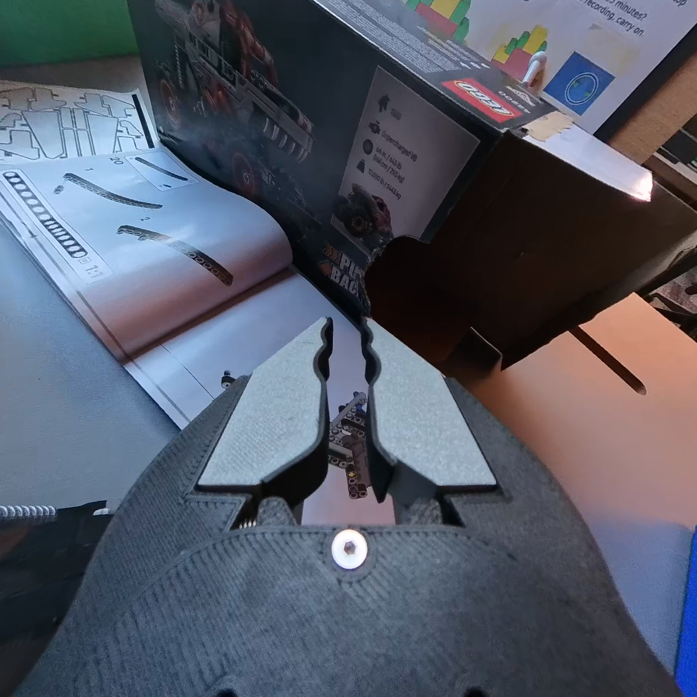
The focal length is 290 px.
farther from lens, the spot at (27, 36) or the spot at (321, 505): The spot at (27, 36)
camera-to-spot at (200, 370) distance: 17.0 cm
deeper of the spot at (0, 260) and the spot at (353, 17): The spot at (0, 260)
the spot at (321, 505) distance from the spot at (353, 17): 23.0 cm
